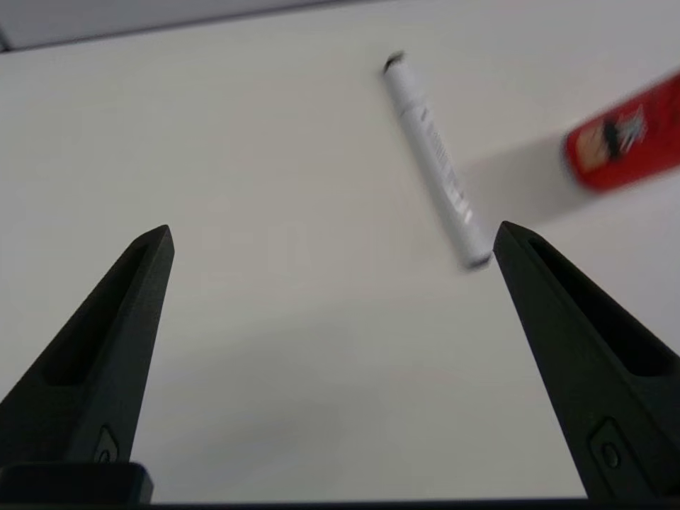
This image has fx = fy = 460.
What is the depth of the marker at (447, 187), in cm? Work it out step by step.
Real size: about 16.2 cm
Opposite edges: (390, 56), (481, 264)
Apparent size = sqrt((481 - 390)^2 + (264 - 56)^2) = 227 px
Distance = focal length * real size / apparent size = 460 * 16.2 / 227 = 32.8 cm
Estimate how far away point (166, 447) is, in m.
0.25
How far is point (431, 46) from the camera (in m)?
0.34
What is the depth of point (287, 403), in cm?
27.2
